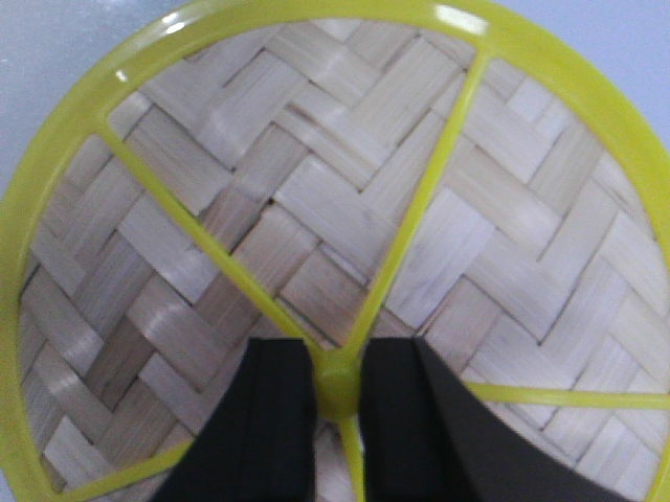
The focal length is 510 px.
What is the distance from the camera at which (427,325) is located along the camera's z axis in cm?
13.2

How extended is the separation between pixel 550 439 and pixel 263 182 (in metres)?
0.10

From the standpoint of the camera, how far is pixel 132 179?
0.460ft

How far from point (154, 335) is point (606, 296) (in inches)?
4.85

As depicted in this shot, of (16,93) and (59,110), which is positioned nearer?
(59,110)

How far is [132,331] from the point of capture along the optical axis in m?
0.14

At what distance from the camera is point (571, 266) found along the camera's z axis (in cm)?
14.1

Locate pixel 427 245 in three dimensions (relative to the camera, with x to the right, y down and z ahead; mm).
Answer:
(25, 2, 133)

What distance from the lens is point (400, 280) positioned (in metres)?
0.13

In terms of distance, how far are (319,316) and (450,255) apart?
0.123 ft

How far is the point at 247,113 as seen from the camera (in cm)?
14.0

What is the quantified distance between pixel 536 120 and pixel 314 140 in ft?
0.21

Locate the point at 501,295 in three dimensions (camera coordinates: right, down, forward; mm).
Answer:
(45, 15, 136)

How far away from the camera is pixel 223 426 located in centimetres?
8.6

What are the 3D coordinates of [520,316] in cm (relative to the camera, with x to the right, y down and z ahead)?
(5.0, 2.0, 13.7)

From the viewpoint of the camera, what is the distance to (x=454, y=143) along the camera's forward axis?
13.9 cm

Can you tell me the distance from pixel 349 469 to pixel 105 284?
8.1cm

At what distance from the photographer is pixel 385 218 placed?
0.13 meters

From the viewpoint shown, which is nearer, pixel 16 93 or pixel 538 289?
pixel 538 289

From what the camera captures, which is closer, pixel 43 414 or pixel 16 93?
pixel 43 414

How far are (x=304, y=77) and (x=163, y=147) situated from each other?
0.04 m
